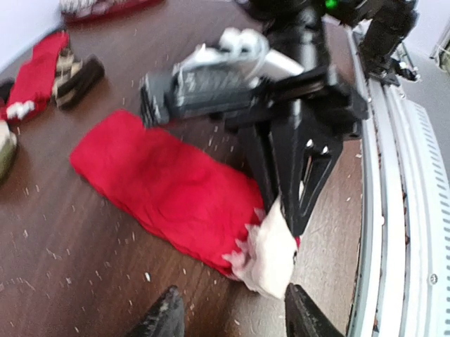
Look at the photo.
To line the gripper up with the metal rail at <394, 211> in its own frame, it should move 156mm right and 27mm down.
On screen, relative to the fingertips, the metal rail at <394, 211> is higher.
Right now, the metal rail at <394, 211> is 187mm from the gripper tips.
